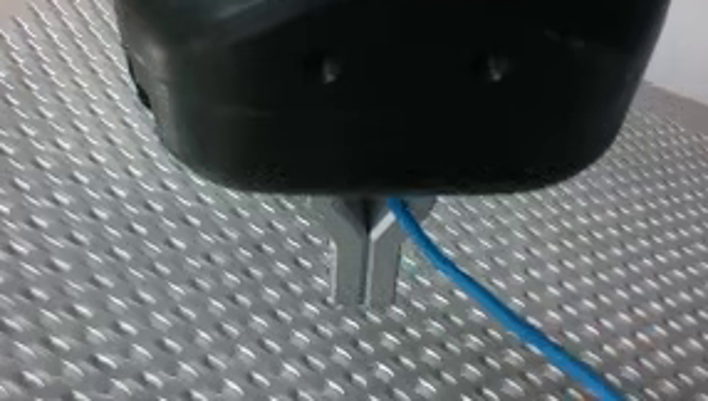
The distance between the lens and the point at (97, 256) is 34.1 centimeters.
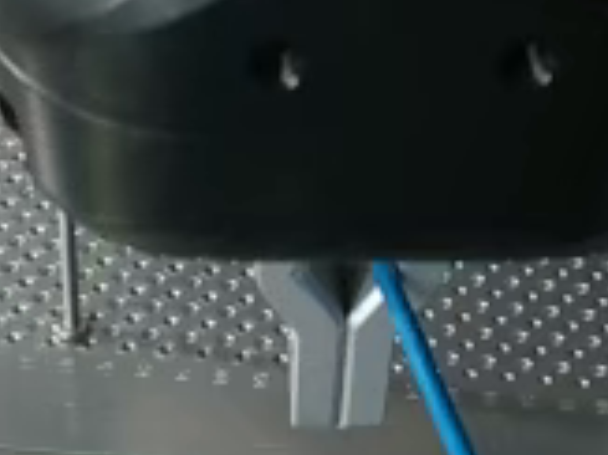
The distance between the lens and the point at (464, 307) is 63.4 centimeters.
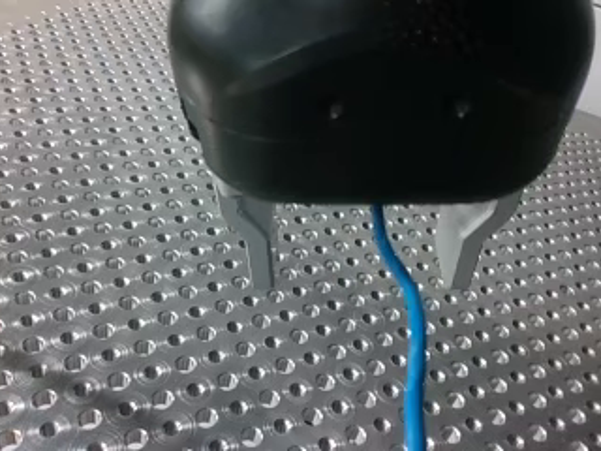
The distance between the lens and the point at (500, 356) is 30.1 centimeters.
